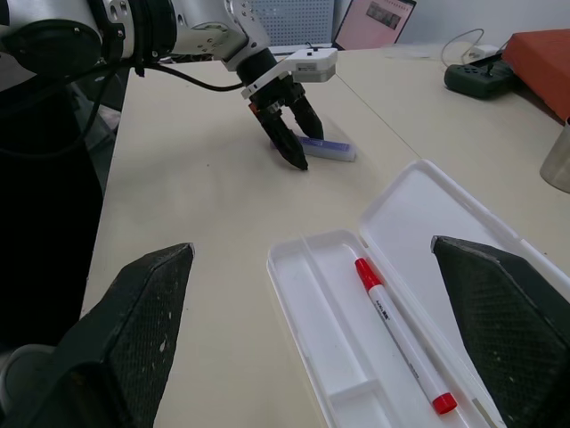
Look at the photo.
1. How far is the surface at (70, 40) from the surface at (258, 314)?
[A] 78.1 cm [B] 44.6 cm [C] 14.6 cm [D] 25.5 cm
[D] 25.5 cm
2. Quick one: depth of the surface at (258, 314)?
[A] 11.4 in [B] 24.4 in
[A] 11.4 in
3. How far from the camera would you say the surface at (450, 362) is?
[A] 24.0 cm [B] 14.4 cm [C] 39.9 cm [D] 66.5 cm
[A] 24.0 cm
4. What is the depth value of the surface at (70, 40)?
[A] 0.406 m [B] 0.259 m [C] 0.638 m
[B] 0.259 m
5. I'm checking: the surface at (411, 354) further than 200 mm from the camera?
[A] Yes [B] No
[A] Yes
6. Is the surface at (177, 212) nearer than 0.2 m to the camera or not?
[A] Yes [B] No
[B] No
